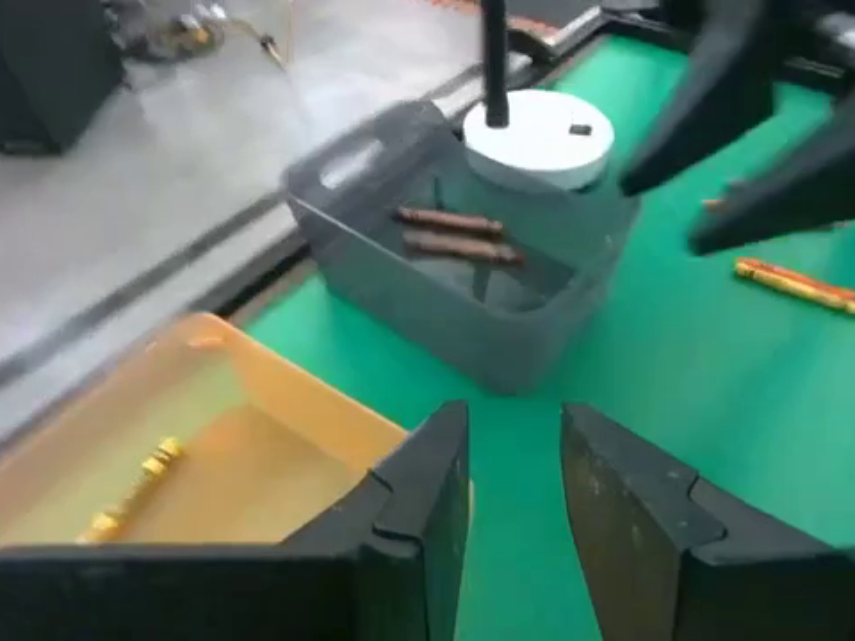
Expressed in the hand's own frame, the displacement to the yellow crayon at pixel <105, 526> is 19.3 centimetres to the left, 13.9 centimetres down and 14.1 centimetres forward.
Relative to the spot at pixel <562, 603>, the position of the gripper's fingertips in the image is higher.
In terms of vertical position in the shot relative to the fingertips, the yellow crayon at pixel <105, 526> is further down.
